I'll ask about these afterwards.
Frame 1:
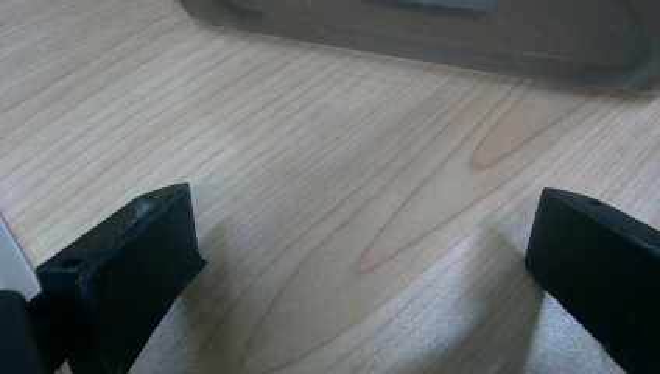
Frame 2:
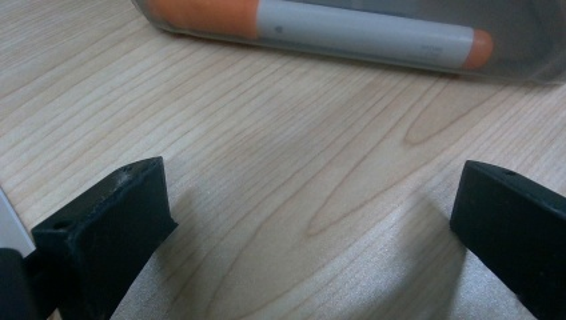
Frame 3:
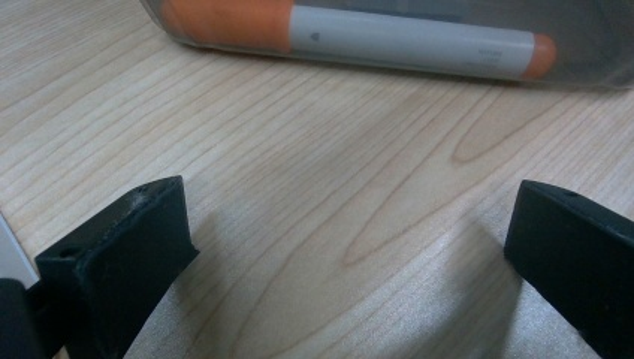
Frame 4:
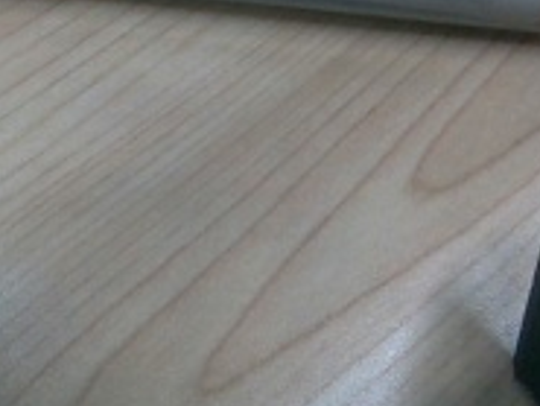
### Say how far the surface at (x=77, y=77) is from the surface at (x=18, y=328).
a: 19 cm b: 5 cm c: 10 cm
b

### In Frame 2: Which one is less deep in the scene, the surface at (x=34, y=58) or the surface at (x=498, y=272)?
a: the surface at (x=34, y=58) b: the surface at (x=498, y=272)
b

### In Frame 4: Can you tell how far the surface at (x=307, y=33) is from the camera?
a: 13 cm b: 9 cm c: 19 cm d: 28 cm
a

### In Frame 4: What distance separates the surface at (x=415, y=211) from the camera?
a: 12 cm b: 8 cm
a

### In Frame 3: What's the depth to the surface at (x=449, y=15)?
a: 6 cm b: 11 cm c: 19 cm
b

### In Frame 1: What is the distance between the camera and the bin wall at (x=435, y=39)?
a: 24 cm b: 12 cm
b

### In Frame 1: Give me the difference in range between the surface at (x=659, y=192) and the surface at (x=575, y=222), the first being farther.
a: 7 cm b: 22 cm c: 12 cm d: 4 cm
d

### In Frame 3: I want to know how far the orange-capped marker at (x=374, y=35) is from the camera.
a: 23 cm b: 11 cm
b

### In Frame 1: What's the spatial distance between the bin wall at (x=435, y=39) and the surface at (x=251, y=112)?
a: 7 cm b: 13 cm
a

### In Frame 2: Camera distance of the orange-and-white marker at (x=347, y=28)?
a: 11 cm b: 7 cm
a

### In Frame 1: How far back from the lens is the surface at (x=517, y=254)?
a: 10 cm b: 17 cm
a

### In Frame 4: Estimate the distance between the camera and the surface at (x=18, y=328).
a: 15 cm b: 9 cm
b

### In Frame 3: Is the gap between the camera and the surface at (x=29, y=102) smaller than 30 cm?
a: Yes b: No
a

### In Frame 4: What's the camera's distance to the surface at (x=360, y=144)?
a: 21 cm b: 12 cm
b

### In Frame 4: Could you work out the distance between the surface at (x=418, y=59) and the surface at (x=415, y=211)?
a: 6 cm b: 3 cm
b

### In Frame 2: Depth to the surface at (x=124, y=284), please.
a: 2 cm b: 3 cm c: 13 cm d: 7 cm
d

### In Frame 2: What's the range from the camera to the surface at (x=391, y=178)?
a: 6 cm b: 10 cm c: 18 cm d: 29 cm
b

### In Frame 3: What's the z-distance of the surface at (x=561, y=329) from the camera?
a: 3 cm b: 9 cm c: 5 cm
b

